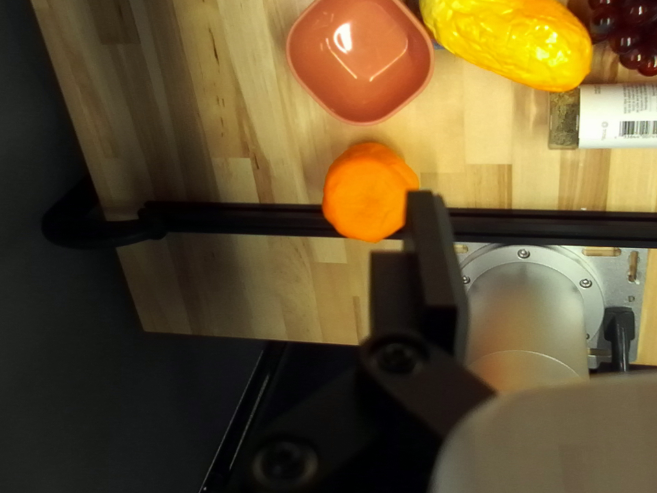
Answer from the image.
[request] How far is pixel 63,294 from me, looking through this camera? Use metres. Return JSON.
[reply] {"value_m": 0.674}
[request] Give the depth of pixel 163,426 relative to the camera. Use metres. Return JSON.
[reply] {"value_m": 0.848}
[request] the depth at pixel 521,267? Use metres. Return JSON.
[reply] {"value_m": 0.559}
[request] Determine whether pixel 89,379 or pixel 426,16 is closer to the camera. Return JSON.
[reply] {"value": "pixel 426,16"}
